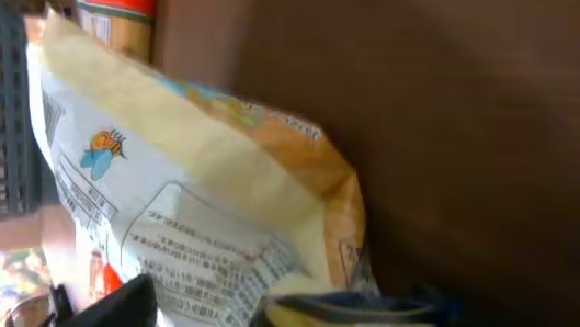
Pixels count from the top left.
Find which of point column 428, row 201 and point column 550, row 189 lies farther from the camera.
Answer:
Probably point column 428, row 201.
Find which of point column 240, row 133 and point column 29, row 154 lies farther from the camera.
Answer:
Probably point column 29, row 154.
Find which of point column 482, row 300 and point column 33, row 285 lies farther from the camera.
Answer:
Probably point column 33, row 285.
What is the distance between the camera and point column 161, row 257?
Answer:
Point column 161, row 257 sits about 9.3 centimeters away.
